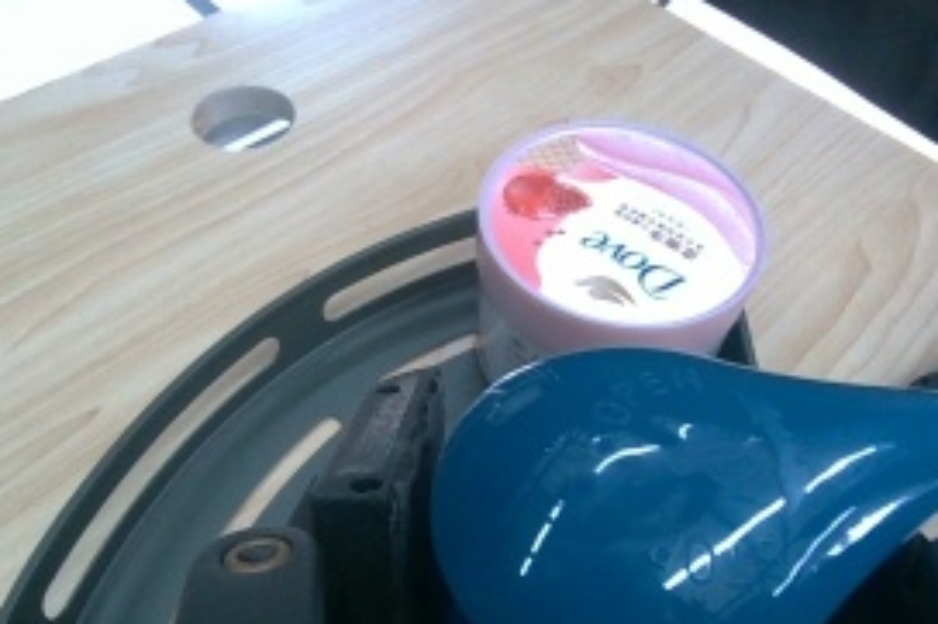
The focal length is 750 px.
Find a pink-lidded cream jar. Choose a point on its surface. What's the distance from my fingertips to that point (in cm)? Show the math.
Where the fingertips would meet: at (582, 450), depth ≈ 11.2 cm
Pink-lidded cream jar: at (622, 239), depth ≈ 24.1 cm
Ahead = object depth - fingertip depth = 24.1 - 11.2 = 12.9 cm
Right of the fingertips ≈ 2.5 cm
Down from the fingertips ≈ -6.0 cm
Total distance = sqrt(ahead^2 + right^2 + down^2) = sqrt(12.9^2 + 2.5^2 + (-6.0)^2) = 14.4 cm
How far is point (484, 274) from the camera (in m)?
0.245
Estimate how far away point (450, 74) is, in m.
0.401
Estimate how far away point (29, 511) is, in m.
0.251
